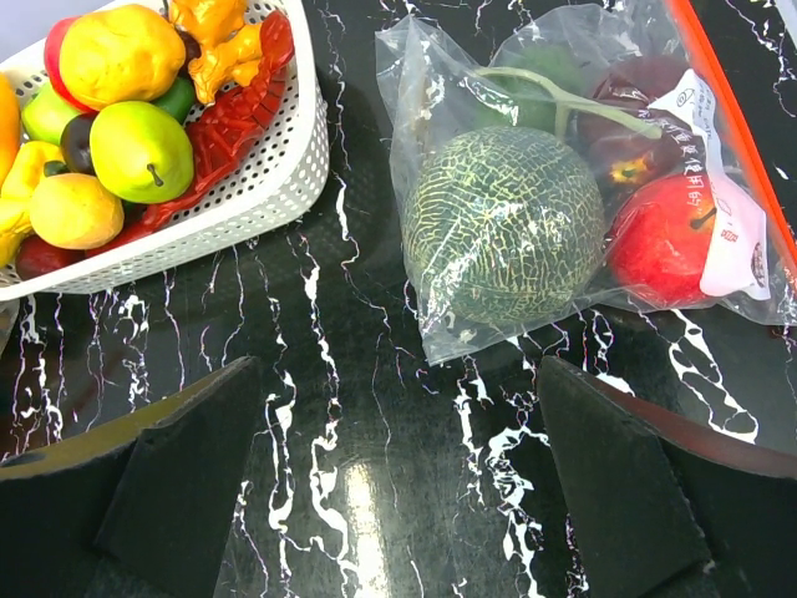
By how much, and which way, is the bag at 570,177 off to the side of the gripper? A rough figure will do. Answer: I'd say 9 cm to the right.
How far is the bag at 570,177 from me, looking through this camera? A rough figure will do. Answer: Approximately 26 cm.
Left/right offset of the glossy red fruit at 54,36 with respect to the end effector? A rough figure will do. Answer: 28 cm to the left, approximately.
